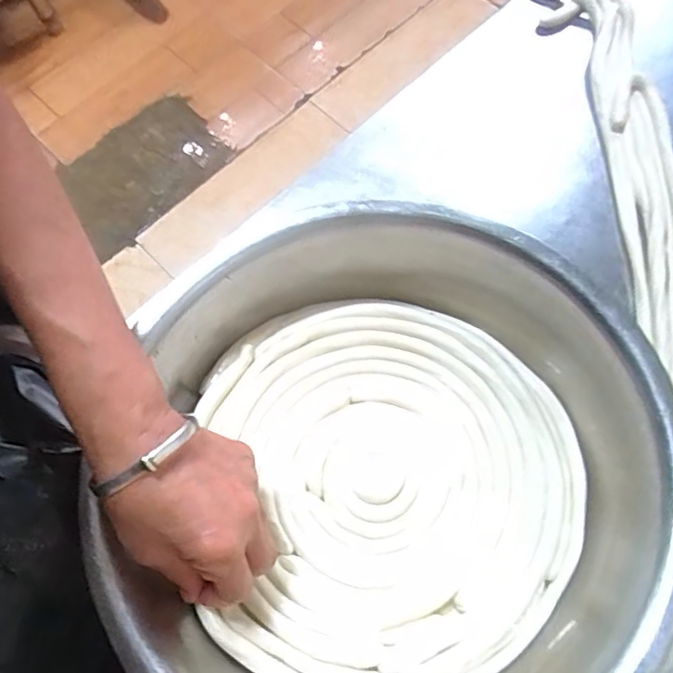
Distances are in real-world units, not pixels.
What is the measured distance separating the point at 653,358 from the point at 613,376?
1.22 inches

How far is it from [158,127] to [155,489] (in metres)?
1.57

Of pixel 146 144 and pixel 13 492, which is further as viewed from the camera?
pixel 146 144

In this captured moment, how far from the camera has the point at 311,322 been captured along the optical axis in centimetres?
44.8

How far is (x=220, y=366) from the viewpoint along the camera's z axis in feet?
1.42

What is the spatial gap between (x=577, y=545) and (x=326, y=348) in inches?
8.87

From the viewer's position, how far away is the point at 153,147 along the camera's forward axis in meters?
1.64

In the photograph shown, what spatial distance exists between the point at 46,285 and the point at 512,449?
30.6 cm

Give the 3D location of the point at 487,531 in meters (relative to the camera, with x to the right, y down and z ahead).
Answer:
(0.102, 0.132, 0.383)

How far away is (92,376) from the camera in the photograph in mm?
297

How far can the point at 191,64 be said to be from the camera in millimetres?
1738

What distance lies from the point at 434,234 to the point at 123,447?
0.25 meters

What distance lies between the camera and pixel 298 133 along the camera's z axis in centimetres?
168.3

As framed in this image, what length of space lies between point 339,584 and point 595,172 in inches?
17.23

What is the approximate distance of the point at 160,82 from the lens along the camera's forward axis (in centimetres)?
175.3

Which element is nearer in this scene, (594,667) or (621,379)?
(594,667)

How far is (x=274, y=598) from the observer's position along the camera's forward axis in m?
0.37

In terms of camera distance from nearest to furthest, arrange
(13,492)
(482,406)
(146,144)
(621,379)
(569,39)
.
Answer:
(13,492), (621,379), (482,406), (569,39), (146,144)

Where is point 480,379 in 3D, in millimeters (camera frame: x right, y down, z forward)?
(106, 32, 426)

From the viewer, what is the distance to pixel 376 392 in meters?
0.43

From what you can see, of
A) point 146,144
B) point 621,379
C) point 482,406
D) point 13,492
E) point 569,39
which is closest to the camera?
point 13,492

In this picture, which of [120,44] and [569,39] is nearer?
[569,39]

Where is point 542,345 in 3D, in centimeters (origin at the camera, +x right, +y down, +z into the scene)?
(15.9, 0.7, 44.8)
